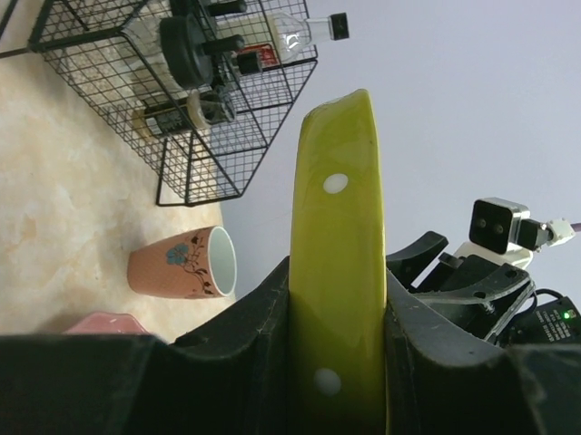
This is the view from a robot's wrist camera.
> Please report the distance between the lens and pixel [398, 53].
75.8 centimeters
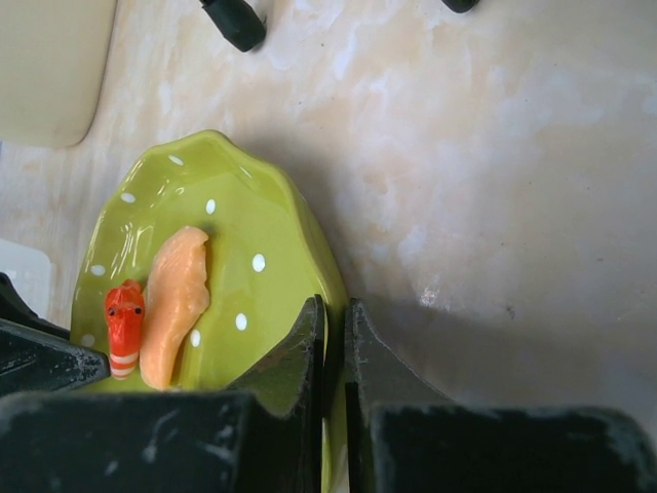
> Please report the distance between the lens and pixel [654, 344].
9.6 centimeters
